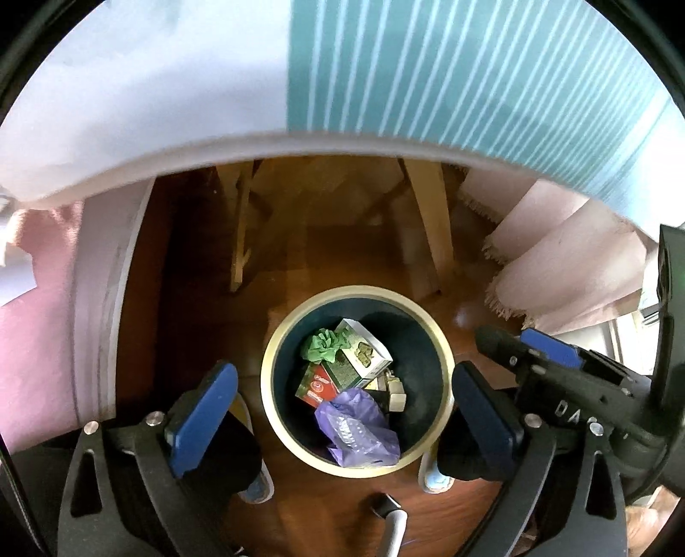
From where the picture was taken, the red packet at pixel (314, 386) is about 37.5 centimetres away.
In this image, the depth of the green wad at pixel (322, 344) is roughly 37.8 centimetres.
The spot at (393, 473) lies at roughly 45.0 centimetres from the camera.
